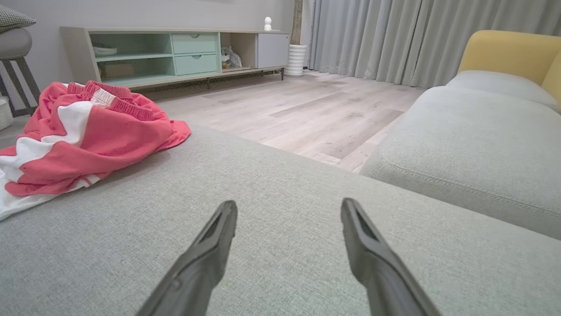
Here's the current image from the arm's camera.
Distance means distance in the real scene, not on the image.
Between the spot at (418, 263) and the spot at (317, 233), what's the distance?
Answer: 0.090 m
I'm trying to figure out how much farther back the spot at (72, 111) is than the spot at (467, 258). Any idea?
Answer: 0.079 m
Tell me the distance between the spot at (266, 63) and the spot at (72, 111).
Answer: 2.671 m
Which is further off, the spot at (378, 63) or the spot at (558, 277)?
Answer: the spot at (378, 63)
What's the depth to the spot at (418, 263)?
Answer: 0.209 m
how far away is the spot at (266, 63) from the camera in this shot
Answer: 2.803 m
How far does the camera sit from the spot at (317, 233)?
Answer: 0.240 m
Compute the norm of the vector from the spot at (378, 63) to the spot at (467, 258).
Answer: 3.663 m
